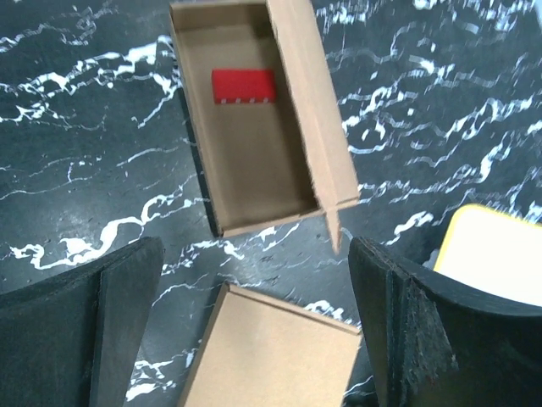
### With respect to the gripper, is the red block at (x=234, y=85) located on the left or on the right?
left

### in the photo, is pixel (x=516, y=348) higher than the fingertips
no

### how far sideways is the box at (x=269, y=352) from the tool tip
right by 0.006 m

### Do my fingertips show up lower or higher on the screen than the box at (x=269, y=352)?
higher

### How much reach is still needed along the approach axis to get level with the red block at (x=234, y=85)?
0.202 m

